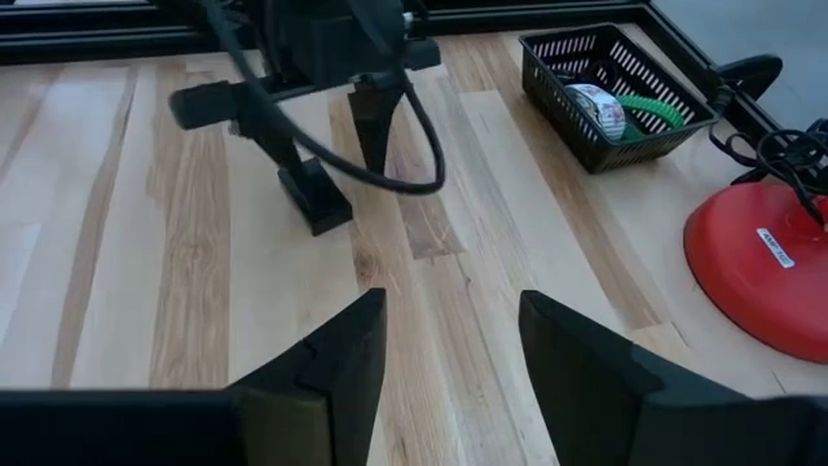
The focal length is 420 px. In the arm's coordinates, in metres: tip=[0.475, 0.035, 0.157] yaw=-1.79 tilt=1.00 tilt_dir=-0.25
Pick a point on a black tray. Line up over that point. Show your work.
Black tray: pixel (569, 58)
Going straight down, the gripper lands at: (417, 440)
Gap right in the picture ≈ 0.154 m
Gap up in the picture ≈ 0.355 m
Picture right, in the arm's axes = (cos(yaw), sin(yaw)) = (cos(-1.79), sin(-1.79)) = (-0.217, -0.976)
Picture up, in the arm's axes = (-sin(yaw), cos(yaw)) = (0.976, -0.217)
Move = gap right × picture right + gap up × picture up = 0.154 × (-0.217, -0.976) + 0.355 × (0.976, -0.217) = (0.313, -0.227) m
New position = tip + move = (0.475, 0.035) + (0.313, -0.227) = (0.788, -0.192) m
Distance to move = √(0.313² + (-0.227)²) = 0.387 m
Lined up before moving (within 0.02 m)? 0.387 ≥ 0.02, so no
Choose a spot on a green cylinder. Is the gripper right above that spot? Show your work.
Green cylinder: pixel (648, 106)
Going straight down, the gripper lands at: (417, 440)
Gap right in the picture ≈ 0.198 m
Gap up in the picture ≈ 0.259 m
Picture right, in the arm's axes = (cos(yaw), sin(yaw)) = (cos(-1.79), sin(-1.79)) = (-0.217, -0.976)
Picture up, in the arm's axes = (-sin(yaw), cos(yaw)) = (0.976, -0.217)
Move = gap right × picture right + gap up × picture up = 0.198 × (-0.217, -0.976) + 0.259 × (0.976, -0.217) = (0.210, -0.249) m
New position = tip + move = (0.475, 0.035) + (0.210, -0.249) = (0.685, -0.214) m
Distance to move = √(0.210² + (-0.249)²) = 0.326 m
Lined up (within 0.02 m)? 0.326 ≥ 0.02, so no
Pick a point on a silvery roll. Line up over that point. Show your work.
Silvery roll: pixel (595, 106)
Going straight down, the gripper lands at: (417, 440)
Gap right in the picture ≈ 0.141 m
Gap up in the picture ≈ 0.240 m
Picture right, in the arm's axes = (cos(yaw), sin(yaw)) = (cos(-1.79), sin(-1.79)) = (-0.217, -0.976)
Picture up, in the arm's axes = (-sin(yaw), cos(yaw)) = (0.976, -0.217)
Move = gap right × picture right + gap up × picture up = 0.141 × (-0.217, -0.976) + 0.240 × (0.976, -0.217) = (0.204, -0.190) m
New position = tip + move = (0.475, 0.035) + (0.204, -0.190) = (0.679, -0.155) m
Distance to move = √(0.204² + (-0.190)²) = 0.279 m
Lined up before moving (within 0.02 m)? 0.279 ≥ 0.02, so no
